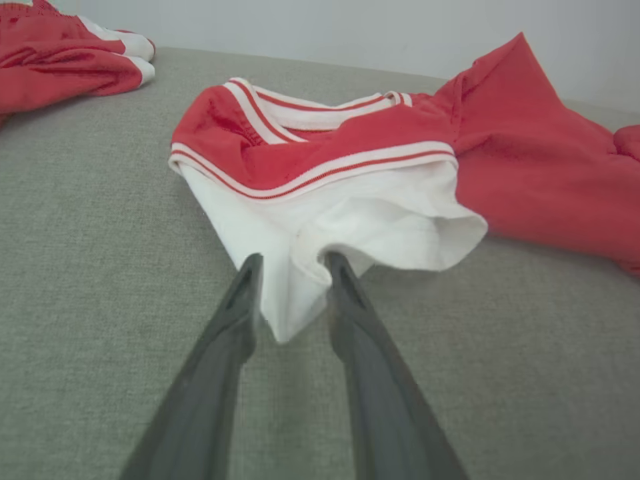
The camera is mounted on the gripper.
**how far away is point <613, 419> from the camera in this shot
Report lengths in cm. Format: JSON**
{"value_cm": 14.6}

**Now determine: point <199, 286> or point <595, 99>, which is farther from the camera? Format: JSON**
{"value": "point <595, 99>"}

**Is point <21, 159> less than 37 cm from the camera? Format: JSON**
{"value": true}

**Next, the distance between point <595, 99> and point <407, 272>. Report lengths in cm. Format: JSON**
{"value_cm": 78.8}

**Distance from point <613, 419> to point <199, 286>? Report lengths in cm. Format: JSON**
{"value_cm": 19.9}

